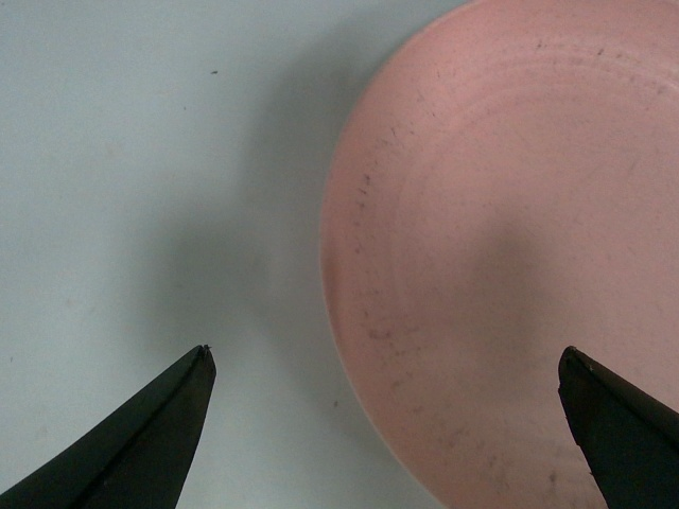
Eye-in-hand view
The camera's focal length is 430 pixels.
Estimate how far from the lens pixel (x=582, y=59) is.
Approximately 7.3 inches
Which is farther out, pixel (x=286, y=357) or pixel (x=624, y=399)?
Pixel (x=286, y=357)
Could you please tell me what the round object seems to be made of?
It seems to be made of plastic.
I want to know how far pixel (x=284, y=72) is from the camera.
Approximately 7.0 inches
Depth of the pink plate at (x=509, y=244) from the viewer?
Approximately 6.6 inches
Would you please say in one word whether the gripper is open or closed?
Open
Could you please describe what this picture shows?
A round pink plate with dark scuff marks lies partly in view on a pale, plain surface, with two dark gripper fingers reaching in from the bottom corners.
